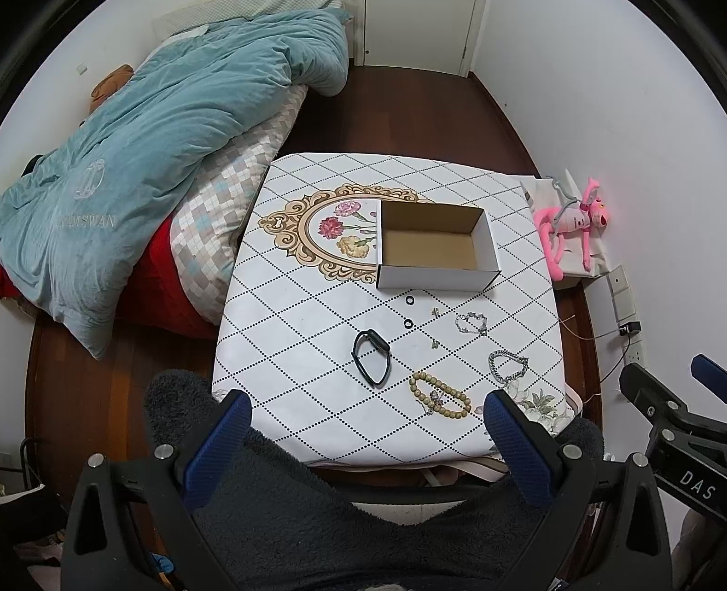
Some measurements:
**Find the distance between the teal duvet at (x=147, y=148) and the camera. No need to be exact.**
About 35cm

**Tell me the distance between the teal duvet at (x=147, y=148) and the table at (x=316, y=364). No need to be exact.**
About 50cm

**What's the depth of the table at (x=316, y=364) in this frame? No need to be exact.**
About 39cm

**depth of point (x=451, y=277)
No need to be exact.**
About 40cm

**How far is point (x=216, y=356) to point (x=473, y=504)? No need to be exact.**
About 45cm

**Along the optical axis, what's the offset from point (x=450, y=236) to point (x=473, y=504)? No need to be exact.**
About -18cm

